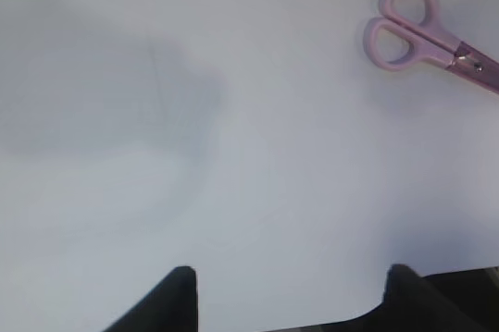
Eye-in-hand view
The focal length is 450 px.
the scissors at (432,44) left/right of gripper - Right.
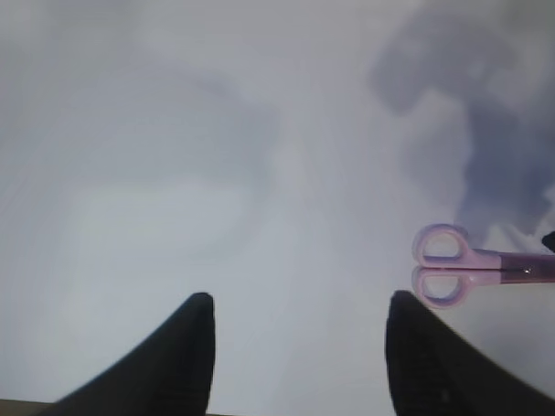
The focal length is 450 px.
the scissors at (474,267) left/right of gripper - Right.
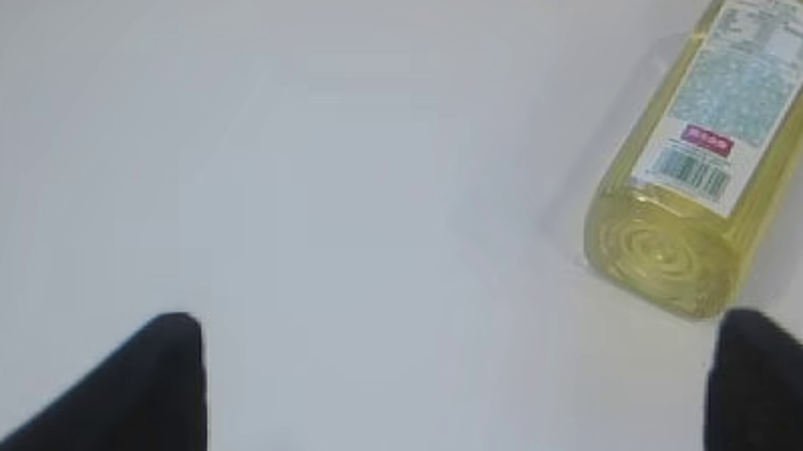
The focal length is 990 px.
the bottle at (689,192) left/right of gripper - Right.
